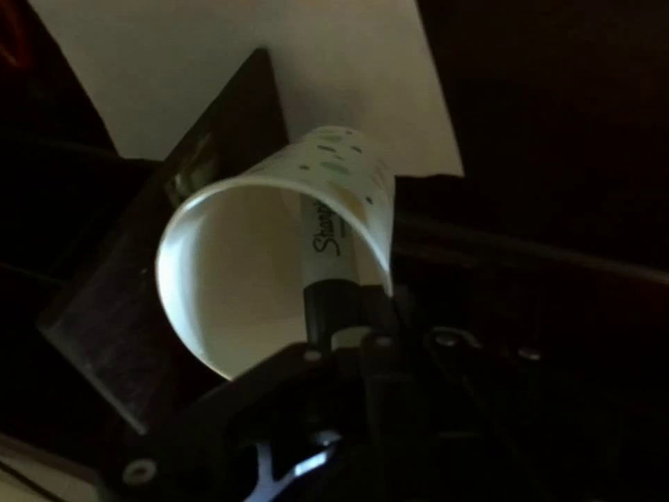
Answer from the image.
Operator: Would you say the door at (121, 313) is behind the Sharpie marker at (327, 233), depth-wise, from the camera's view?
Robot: yes
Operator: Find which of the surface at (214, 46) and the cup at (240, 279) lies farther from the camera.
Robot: the surface at (214, 46)
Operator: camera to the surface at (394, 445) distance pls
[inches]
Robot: 3.3 in
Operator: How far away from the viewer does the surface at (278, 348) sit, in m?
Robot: 0.201 m
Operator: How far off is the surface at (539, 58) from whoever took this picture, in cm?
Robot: 28.7 cm
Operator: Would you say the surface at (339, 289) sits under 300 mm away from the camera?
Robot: yes
